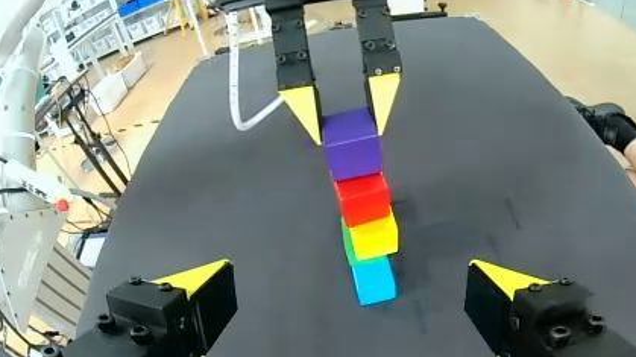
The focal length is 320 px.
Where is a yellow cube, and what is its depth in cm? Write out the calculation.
Pixel: (374, 239)
Endpoints: (353, 244), (396, 229)
Apparent span = √((396 − 353)² + (244 − 229)²) = 46 px
True span ≈ 3.0 cm
Depth = focal length × true span ÷ apparent span = 320 × 3.0 ÷ 46 = 20.9 cm
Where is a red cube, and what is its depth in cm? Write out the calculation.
Pixel: (363, 195)
Endpoints: (340, 206), (389, 192)
Apparent span = √((389 − 340)² + (206 − 192)²) = 51 px
True span ≈ 3.1 cm
Depth = focal length × true span ÷ apparent span = 320 × 3.1 ÷ 51 = 19.5 cm
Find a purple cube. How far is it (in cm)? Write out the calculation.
Pixel: (349, 140)
Endpoints: (345, 113), (358, 176)
Apparent span = √((358 − 345)² + (176 − 113)²) = 64 px
True span ≈ 3.8 cm
Depth = focal length × true span ÷ apparent span = 320 × 3.8 ÷ 64 = 19.0 cm
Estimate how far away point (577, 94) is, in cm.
174.8
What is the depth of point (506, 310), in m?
0.072
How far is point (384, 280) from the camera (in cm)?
23.8
